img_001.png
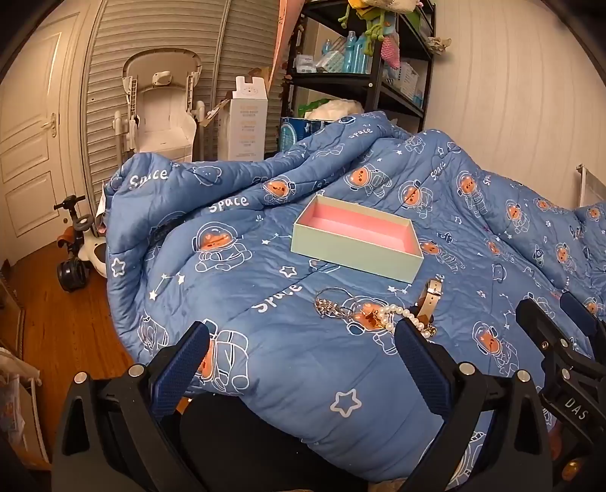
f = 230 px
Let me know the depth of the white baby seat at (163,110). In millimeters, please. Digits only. 974
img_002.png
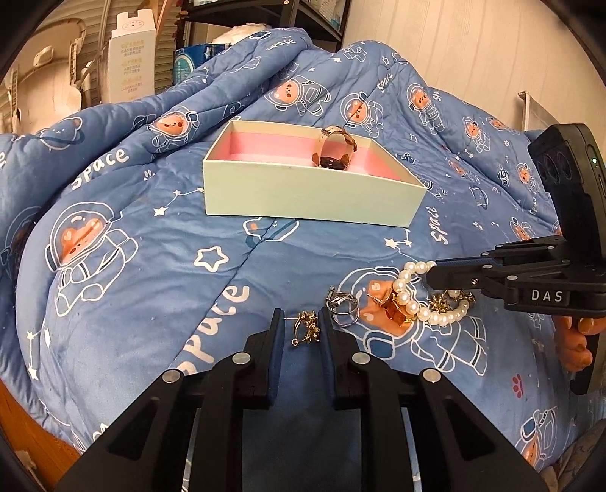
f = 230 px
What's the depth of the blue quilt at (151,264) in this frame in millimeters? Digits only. 128
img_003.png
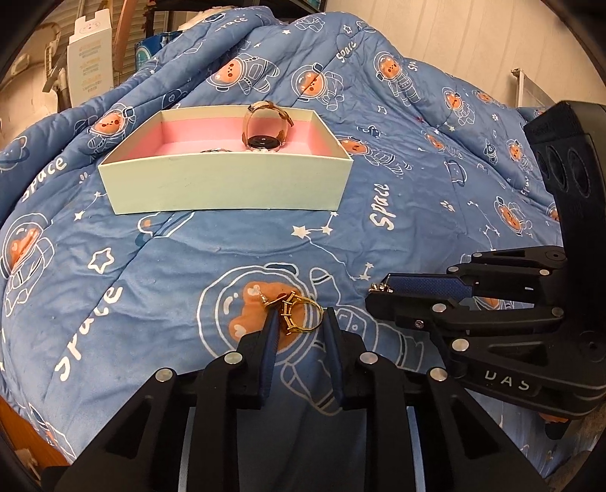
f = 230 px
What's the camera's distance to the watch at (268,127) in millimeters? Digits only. 258
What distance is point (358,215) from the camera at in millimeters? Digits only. 193
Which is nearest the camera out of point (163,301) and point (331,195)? point (163,301)
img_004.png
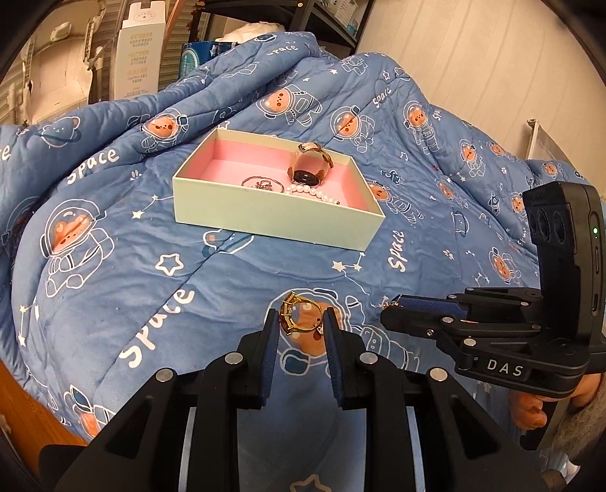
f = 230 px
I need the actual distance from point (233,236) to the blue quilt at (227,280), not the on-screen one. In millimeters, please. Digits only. 51
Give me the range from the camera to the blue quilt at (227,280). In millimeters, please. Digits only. 172
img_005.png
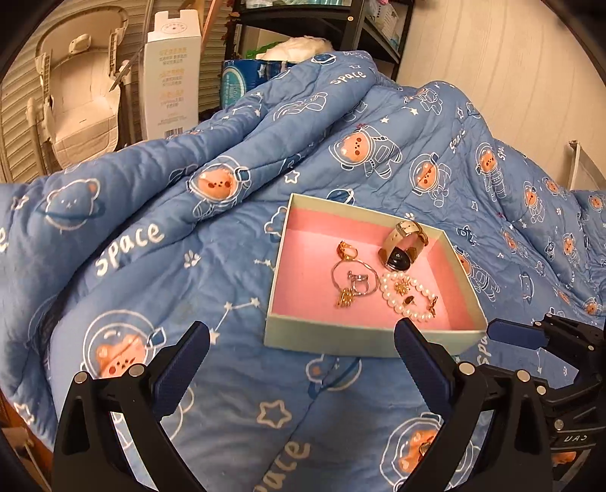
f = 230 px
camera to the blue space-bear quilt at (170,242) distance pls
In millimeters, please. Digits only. 194
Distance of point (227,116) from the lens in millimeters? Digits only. 292
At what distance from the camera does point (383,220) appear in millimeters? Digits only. 256
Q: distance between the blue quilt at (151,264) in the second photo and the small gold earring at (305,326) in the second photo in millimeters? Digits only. 106
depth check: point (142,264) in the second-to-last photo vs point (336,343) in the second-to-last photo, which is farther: point (142,264) in the second-to-last photo
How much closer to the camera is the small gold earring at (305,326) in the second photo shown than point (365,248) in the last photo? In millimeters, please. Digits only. 149
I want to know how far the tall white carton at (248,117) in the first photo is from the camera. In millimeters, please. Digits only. 595
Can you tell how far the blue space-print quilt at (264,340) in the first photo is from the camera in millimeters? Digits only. 210
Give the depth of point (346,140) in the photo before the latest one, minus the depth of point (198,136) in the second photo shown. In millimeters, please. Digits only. 119
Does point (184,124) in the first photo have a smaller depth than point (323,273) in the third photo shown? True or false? false
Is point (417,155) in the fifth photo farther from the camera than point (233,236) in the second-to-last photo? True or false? true
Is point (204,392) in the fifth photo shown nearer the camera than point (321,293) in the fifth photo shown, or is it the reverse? point (204,392) in the fifth photo shown
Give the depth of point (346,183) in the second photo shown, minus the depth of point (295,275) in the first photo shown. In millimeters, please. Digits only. -128
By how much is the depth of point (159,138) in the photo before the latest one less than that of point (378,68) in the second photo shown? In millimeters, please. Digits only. 100
